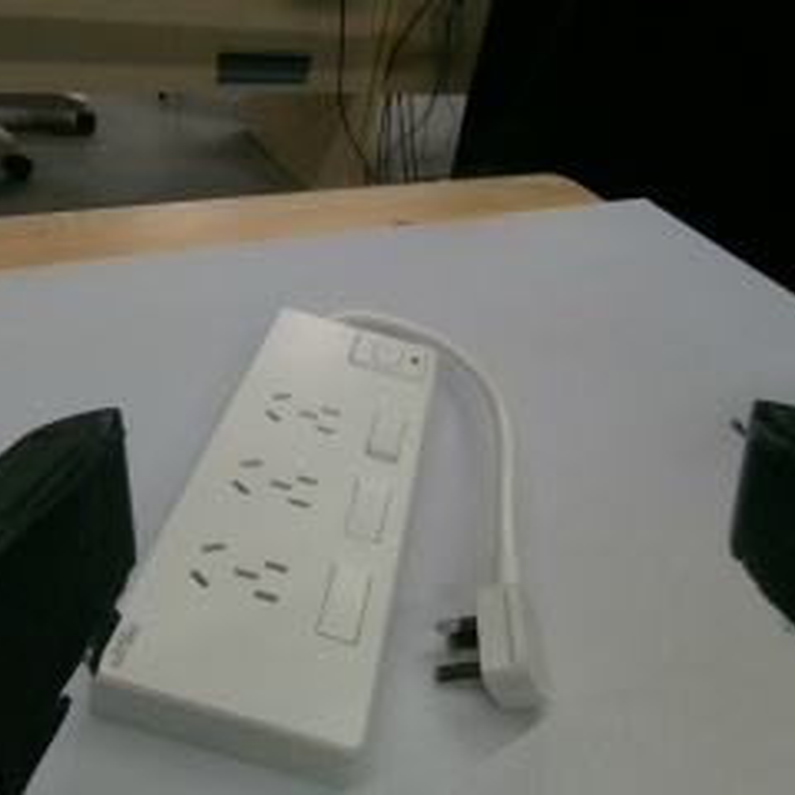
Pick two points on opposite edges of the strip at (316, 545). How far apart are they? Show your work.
Physical size ~ 8.4 cm
Edges: (176, 507), (396, 568)
Apparent size = sqrt((396 - 176)**2 + (568 - 507)**2) = 228 px
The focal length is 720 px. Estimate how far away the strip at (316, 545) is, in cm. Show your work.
Distance = focal length * physical size / apparent size = 720 * 8.4 / 228 = 26.5 cm
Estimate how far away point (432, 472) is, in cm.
34.1
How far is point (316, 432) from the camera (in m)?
0.31
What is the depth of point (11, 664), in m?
0.07
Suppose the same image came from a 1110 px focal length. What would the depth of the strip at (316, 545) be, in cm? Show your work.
Distance = focal length * physical size / apparent size = 1110 * 8.4 / 228 = 40.9 cm
